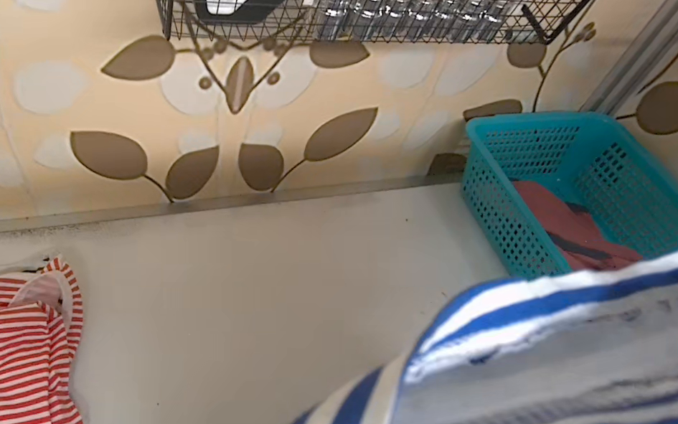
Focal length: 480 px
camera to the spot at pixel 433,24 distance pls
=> roughly 17.8 inches
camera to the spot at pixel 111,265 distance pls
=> roughly 22.6 inches
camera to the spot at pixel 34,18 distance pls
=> roughly 17.3 inches
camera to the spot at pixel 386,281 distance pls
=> roughly 27.3 inches
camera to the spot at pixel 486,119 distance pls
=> roughly 31.9 inches
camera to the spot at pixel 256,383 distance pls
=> roughly 21.2 inches
